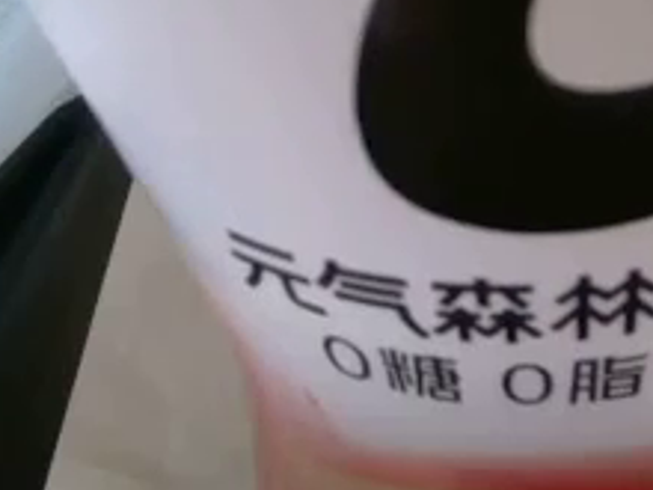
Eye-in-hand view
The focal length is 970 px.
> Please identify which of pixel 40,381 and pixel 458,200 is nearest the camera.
Pixel 458,200.
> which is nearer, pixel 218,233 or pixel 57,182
Pixel 218,233.
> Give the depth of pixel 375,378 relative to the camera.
69 mm.
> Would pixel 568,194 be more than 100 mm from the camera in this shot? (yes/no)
No.
